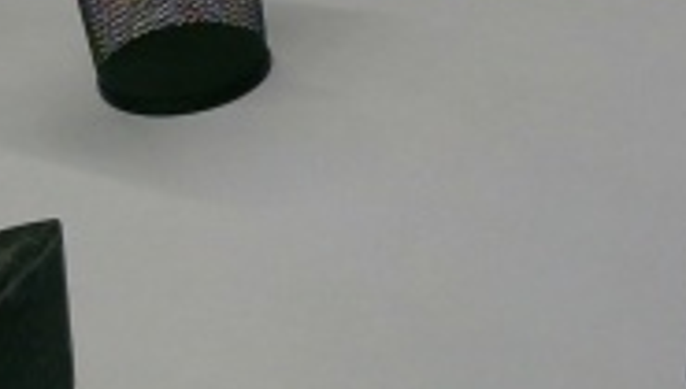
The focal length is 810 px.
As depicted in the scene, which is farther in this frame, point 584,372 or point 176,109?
point 176,109

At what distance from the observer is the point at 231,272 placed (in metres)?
0.27

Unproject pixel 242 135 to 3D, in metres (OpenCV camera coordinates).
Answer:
(-0.042, -0.025, 0.337)

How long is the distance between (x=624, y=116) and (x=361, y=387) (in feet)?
0.56

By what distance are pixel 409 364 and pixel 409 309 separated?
2.2cm

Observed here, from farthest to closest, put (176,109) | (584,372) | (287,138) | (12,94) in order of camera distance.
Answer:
(12,94), (176,109), (287,138), (584,372)

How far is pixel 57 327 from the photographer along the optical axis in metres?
0.09

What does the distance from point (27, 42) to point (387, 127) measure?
218mm

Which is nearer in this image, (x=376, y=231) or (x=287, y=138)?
(x=376, y=231)

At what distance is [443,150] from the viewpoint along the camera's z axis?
1.043 feet

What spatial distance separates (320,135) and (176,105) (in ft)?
0.23

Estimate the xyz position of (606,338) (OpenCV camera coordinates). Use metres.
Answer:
(0.075, 0.042, 0.234)

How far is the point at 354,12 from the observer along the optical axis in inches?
16.76

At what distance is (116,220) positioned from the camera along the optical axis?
0.969 ft

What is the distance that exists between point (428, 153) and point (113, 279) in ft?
0.42

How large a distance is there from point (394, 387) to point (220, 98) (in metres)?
0.18

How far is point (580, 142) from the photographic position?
31.4cm

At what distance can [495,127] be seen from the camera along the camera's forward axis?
0.33 m

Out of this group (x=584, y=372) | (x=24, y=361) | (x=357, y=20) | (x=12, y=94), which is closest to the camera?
(x=24, y=361)

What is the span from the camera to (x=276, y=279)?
263mm

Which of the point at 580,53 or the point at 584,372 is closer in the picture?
the point at 584,372

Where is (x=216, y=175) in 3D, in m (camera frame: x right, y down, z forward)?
(-0.050, -0.007, 0.315)

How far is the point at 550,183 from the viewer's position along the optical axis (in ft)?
0.97
